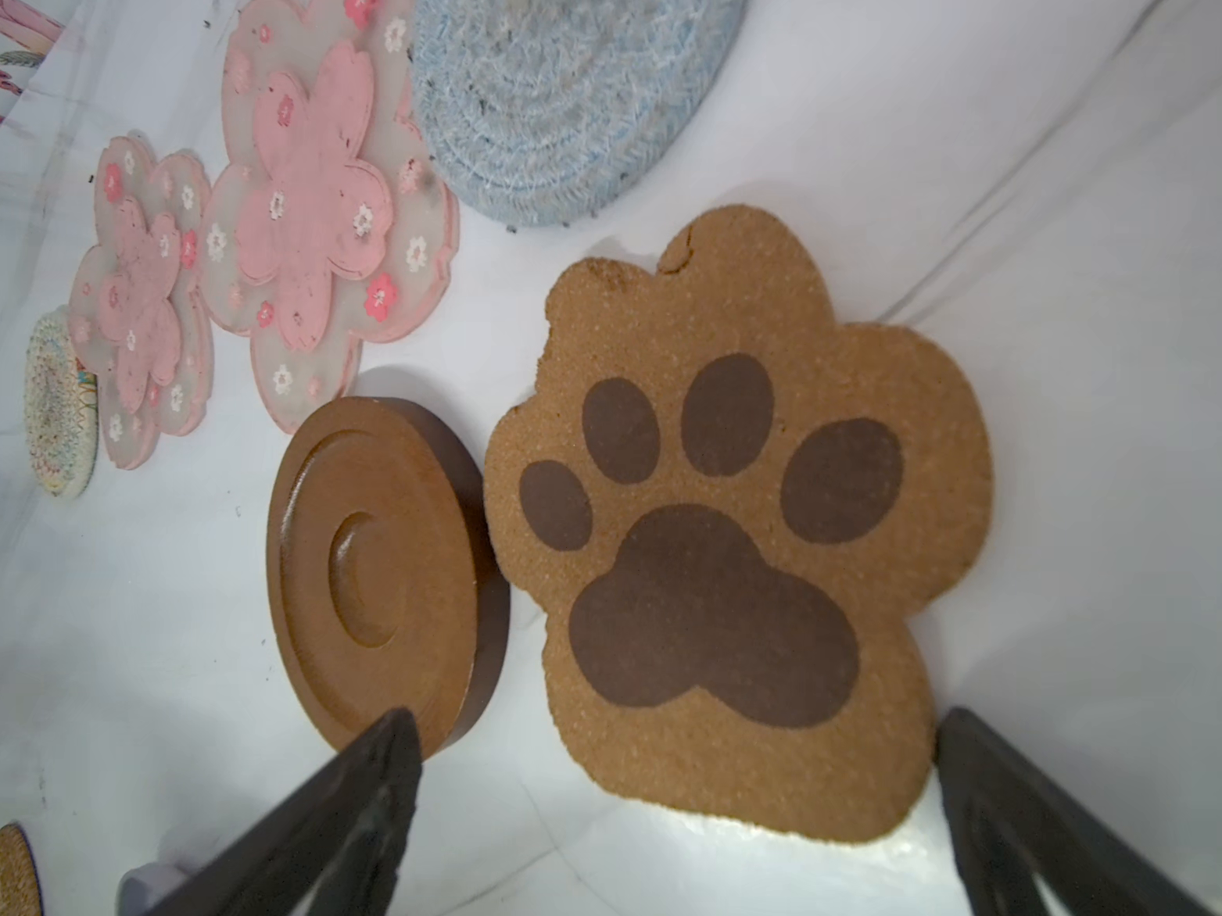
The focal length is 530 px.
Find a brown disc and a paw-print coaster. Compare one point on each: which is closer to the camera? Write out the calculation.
Brown disc: pixel (386, 584), depth: about 16.3 cm
Paw-print coaster: pixel (740, 473), depth: about 10.8 cm
Compare the depths: 10.8 < 16.3
Closer: paw-print coaster
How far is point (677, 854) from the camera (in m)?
0.125
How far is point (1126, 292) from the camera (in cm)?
8.3
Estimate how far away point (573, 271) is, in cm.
12.7
